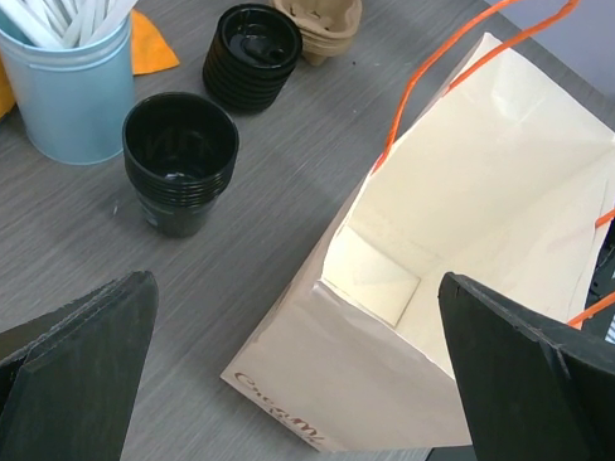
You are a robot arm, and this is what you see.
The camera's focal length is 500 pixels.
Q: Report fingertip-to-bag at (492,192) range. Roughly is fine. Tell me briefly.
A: approx 28 cm
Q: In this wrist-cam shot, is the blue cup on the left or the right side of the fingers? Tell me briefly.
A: Hmm, left.
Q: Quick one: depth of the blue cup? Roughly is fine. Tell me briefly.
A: Depth: 40 cm.
